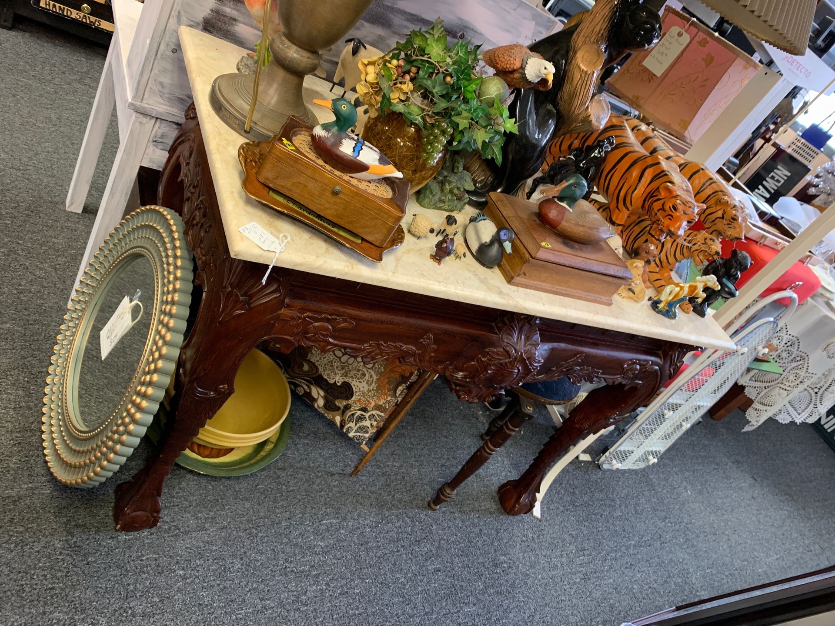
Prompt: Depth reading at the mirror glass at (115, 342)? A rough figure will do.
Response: The mirror glass at (115, 342) sits about 150 centimetres away.

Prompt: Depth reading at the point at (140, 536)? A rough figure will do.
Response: The point at (140, 536) sits about 159 centimetres away.

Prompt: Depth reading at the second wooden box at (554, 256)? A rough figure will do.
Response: The second wooden box at (554, 256) sits about 142 centimetres away.

